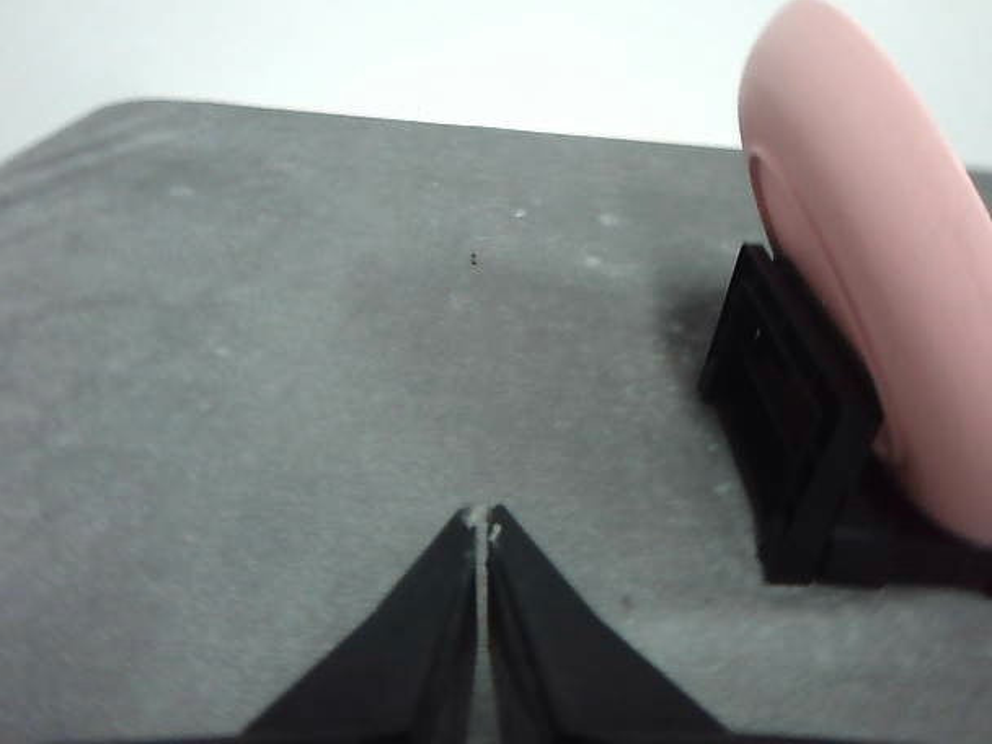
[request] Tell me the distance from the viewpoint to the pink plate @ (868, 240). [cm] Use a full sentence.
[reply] The distance from the camera to the pink plate @ (868, 240) is 19.4 cm.
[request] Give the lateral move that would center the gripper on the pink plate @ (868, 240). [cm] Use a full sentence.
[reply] The lateral move that lines the hand up with the pink plate @ (868, 240) is 10.0 cm to the right.
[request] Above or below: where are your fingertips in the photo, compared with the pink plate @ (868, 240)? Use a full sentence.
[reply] In the photo, the fingertips are below the pink plate @ (868, 240).
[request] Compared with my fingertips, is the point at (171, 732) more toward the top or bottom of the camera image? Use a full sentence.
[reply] The point at (171, 732) is nearer the bottom of the camera image than the fingertips.
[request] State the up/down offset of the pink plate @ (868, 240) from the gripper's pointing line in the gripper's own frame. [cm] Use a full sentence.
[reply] According to the wrist camera, the pink plate @ (868, 240) sits relative to the claw's center line at 3.0 cm up.
